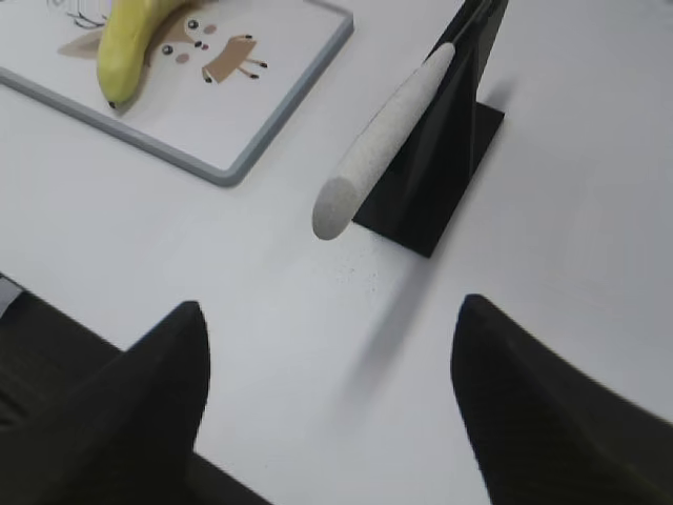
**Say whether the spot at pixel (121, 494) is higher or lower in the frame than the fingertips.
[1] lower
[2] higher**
1

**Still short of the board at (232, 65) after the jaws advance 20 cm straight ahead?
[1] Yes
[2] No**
1

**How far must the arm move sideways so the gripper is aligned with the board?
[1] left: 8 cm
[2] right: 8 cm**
1

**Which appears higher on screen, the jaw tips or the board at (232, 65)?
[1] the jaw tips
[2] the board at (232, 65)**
2

